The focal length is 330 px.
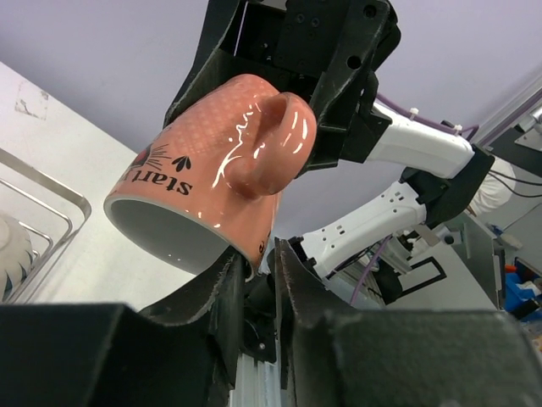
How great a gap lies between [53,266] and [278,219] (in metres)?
0.545

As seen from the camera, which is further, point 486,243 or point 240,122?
point 486,243

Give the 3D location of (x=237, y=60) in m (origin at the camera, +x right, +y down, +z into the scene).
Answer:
(-0.025, -0.095, 0.216)

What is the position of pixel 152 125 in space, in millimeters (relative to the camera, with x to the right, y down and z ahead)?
(-268, -176, 715)

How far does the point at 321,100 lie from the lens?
177 mm

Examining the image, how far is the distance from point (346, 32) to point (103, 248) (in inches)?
16.65

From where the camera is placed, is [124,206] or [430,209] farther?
[430,209]

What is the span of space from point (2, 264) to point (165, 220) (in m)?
0.219

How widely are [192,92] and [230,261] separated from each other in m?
0.102

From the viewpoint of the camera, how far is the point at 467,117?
73.7 cm

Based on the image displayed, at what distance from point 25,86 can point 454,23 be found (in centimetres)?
81.6

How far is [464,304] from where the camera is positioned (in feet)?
7.564

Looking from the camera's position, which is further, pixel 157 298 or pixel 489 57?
pixel 489 57

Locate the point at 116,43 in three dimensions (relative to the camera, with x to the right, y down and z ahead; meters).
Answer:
(-0.310, -0.314, 0.632)

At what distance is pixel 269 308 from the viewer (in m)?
0.573

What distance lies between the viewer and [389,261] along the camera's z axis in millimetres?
1495

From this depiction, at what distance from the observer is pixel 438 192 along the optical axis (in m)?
0.484

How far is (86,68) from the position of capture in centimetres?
64.9

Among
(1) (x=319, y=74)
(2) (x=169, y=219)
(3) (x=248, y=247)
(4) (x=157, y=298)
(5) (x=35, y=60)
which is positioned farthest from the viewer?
(5) (x=35, y=60)

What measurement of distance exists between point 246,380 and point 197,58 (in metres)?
0.437

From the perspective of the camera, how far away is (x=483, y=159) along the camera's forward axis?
17.81 inches

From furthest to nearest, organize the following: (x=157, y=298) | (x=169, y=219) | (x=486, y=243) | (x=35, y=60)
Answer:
(x=486, y=243) > (x=35, y=60) > (x=157, y=298) > (x=169, y=219)

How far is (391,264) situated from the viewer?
1.505 m
